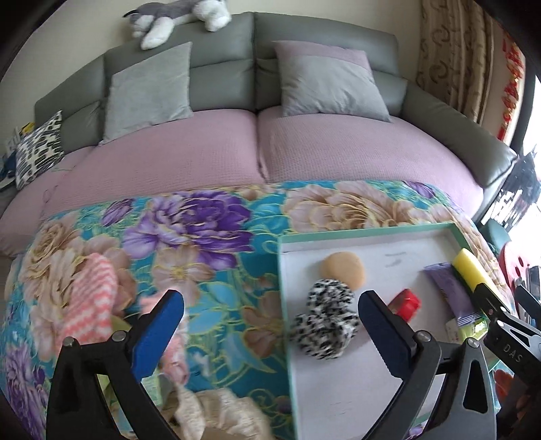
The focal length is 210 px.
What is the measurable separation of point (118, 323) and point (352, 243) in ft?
0.959

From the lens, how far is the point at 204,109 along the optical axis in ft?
2.277

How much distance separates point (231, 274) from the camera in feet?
0.767

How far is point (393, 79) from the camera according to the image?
68.3 cm

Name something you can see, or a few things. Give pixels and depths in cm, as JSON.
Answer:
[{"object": "floral cloth", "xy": [203, 244], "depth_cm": 26.2}]

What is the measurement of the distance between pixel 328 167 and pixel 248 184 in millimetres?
167

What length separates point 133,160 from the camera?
42.7 centimetres

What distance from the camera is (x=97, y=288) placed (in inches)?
6.62

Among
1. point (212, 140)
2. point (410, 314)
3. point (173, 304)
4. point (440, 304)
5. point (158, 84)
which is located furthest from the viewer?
point (158, 84)

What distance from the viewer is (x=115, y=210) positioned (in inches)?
12.35

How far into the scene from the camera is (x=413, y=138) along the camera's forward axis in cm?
51.5

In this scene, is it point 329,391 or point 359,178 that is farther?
point 359,178

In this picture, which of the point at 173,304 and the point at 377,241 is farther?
the point at 377,241

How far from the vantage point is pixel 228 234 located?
272 mm

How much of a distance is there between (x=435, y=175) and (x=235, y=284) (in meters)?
0.557

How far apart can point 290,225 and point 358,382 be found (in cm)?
21.0

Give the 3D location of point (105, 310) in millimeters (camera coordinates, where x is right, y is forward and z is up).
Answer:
(-168, 153, -79)

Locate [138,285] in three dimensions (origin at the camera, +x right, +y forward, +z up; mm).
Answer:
(-166, 219, -66)
